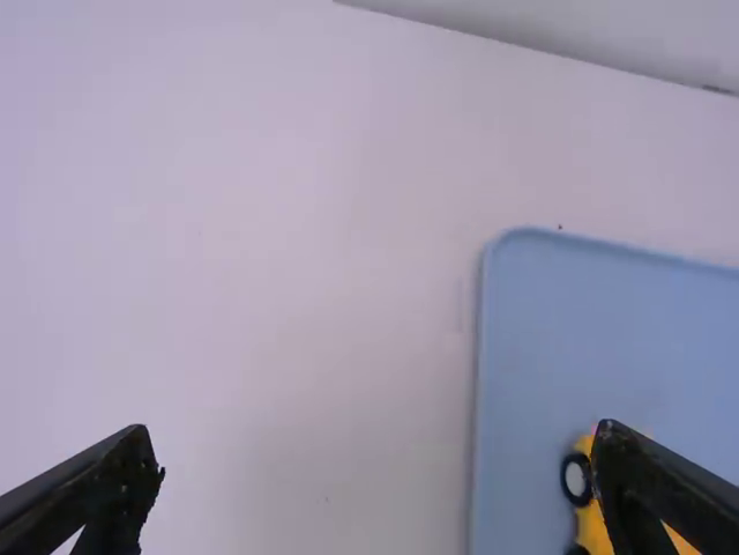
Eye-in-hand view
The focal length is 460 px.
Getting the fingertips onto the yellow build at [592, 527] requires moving 4.6 inches right, 5.9 inches down and 3.5 inches forward.
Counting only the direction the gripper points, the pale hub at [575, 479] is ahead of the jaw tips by 4.4 inches.
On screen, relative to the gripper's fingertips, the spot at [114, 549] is lower.
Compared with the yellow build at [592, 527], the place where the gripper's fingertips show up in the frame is higher.
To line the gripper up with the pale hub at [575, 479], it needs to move 4.6 inches right.
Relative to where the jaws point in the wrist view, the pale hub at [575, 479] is 5.5 inches down.
